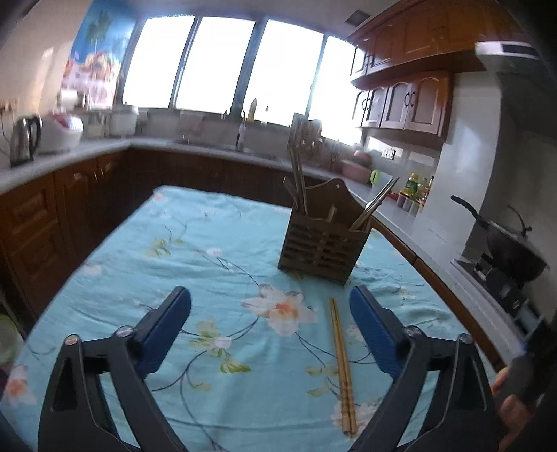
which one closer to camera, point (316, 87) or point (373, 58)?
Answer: Point (373, 58).
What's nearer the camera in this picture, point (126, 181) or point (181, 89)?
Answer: Point (126, 181).
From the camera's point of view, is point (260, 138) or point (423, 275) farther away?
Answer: Point (260, 138).
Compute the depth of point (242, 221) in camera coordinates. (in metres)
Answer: 0.55 metres.
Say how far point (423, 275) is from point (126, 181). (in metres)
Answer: 1.73 metres.
